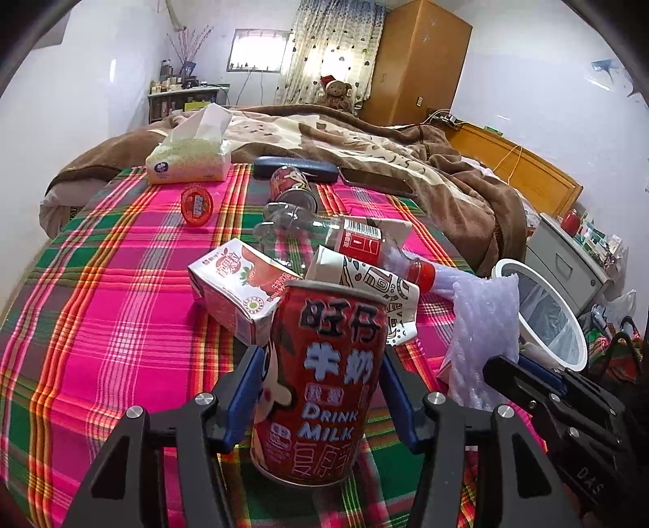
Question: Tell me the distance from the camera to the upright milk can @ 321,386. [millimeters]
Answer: around 83 mm

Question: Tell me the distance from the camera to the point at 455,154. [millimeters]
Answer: around 1166 mm

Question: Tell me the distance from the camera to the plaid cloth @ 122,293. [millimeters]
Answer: around 164 mm

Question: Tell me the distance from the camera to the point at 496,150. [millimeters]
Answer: around 1156 mm

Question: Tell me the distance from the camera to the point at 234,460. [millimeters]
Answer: around 104 mm

